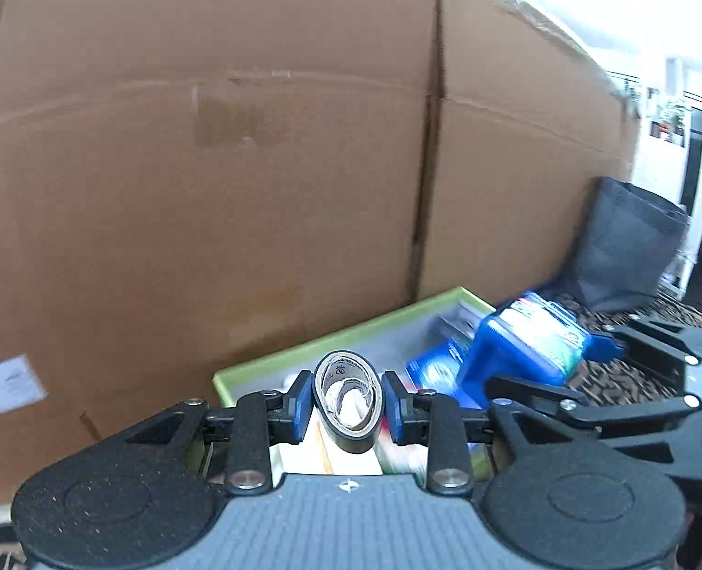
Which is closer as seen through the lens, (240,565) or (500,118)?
(240,565)

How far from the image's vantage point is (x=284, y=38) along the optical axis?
0.170 metres

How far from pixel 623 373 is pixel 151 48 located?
24.76 inches

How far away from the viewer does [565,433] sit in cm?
6.8

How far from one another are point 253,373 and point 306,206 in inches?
5.40

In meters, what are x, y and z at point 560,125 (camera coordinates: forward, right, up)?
(0.385, 0.306, 0.233)

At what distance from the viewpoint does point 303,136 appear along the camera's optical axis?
212 millimetres

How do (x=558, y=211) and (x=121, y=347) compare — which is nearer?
(x=121, y=347)

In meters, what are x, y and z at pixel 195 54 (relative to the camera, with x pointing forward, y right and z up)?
(0.146, -0.088, 0.133)

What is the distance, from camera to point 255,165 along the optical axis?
20.2 centimetres

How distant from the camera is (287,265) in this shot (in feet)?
0.818

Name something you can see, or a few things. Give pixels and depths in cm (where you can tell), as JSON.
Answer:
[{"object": "open lime-green cardboard box", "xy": [306, 348], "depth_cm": 28.3}, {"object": "printed green-and-white label", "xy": [528, 348]}]

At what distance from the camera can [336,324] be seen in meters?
0.307

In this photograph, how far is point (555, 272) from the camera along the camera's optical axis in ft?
1.872

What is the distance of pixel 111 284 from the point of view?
174 mm

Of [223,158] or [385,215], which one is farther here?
[385,215]

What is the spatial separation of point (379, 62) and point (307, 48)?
0.061m

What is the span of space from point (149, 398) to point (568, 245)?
69.1 cm
